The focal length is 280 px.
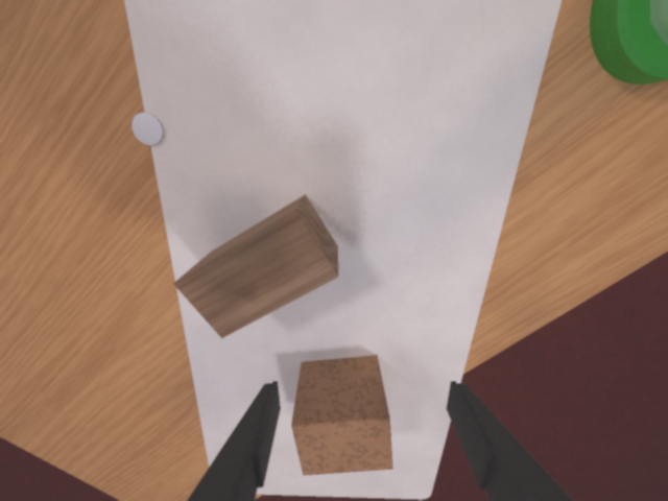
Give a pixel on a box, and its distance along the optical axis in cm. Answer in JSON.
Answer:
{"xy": [341, 416], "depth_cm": 20.0}

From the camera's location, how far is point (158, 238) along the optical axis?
0.22 meters

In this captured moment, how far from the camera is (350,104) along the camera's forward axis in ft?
0.60

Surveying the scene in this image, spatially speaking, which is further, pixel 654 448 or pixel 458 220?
pixel 654 448

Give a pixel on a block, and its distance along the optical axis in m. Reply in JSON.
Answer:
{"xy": [262, 268], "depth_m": 0.164}

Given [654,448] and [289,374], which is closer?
[289,374]

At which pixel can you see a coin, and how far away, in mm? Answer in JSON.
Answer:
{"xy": [147, 128], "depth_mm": 186}

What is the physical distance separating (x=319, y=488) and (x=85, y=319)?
31.0cm

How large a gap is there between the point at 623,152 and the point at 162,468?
0.52m

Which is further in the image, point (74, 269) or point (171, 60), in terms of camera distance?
point (74, 269)

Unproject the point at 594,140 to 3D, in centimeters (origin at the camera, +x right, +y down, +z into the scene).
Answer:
(17.9, -7.6, 18.9)

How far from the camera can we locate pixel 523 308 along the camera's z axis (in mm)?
237

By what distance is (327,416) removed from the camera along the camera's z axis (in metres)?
0.20

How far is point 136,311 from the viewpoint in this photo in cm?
24.0

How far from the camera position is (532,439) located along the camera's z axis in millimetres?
1549

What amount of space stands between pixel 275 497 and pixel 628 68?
236.4 centimetres

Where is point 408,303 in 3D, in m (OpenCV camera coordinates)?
(0.064, 0.045, 0.235)

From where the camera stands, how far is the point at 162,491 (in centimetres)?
32.8

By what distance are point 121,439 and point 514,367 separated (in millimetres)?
1598

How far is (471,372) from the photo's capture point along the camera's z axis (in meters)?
1.38
